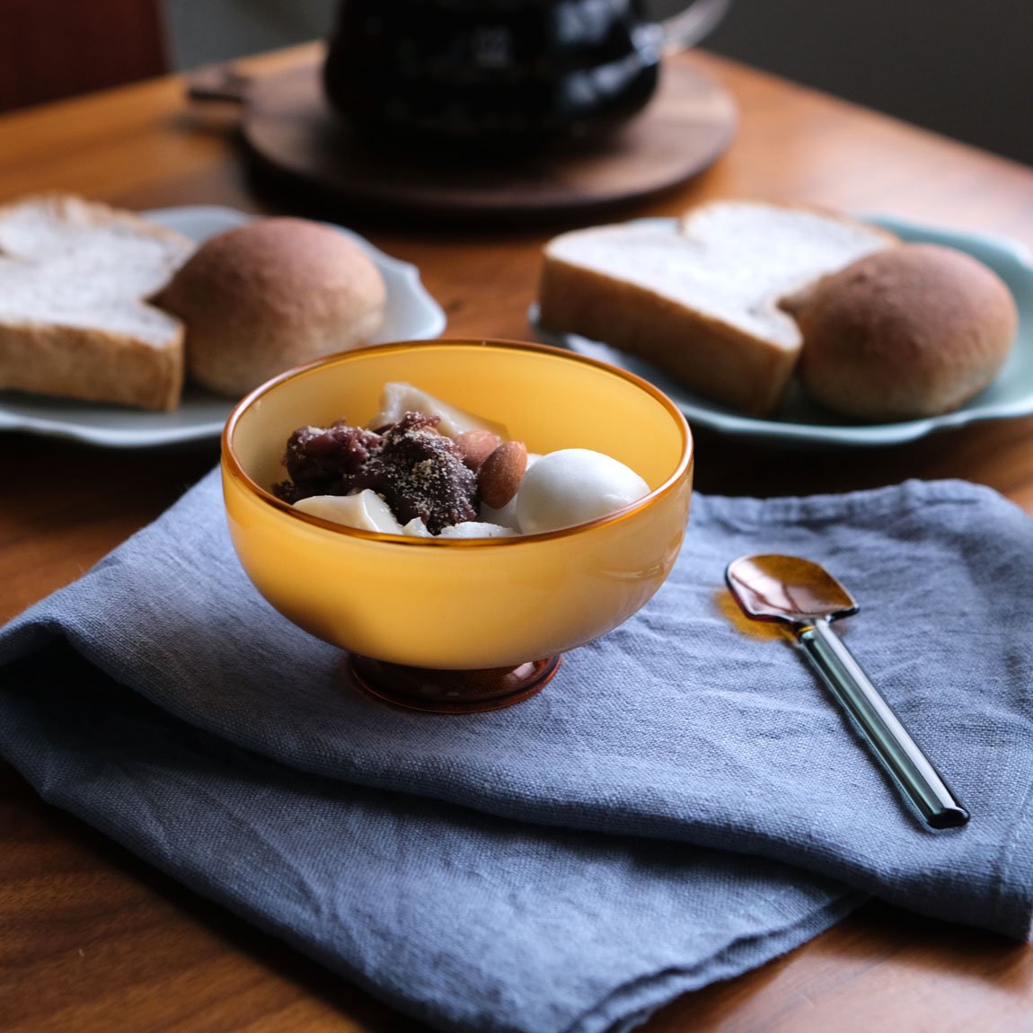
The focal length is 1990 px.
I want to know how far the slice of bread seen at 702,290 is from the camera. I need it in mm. Approximately 696 millimetres.
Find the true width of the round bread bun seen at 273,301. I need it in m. My estimate is 0.067 metres.
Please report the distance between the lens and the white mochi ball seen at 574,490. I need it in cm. It's roughly 48.4 centimetres from the lens.
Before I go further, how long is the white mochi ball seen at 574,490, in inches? I make the white mochi ball seen at 574,490 about 1.2 inches.
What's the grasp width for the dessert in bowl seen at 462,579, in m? Close to 0.112 metres.
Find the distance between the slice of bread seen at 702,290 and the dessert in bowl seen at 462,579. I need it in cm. Somewhere around 26.0 centimetres.
